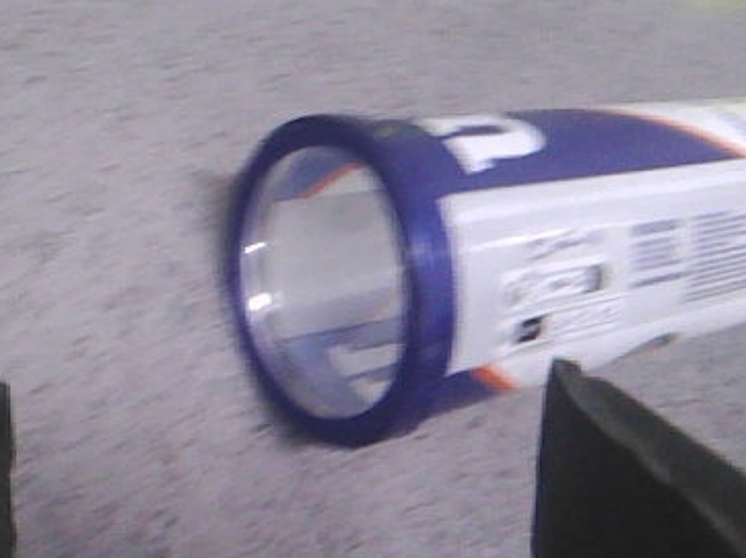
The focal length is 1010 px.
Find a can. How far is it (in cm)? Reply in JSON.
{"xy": [419, 262], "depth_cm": 20.8}
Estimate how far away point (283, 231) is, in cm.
27.6
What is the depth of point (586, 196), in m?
0.24
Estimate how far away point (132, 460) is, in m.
0.23
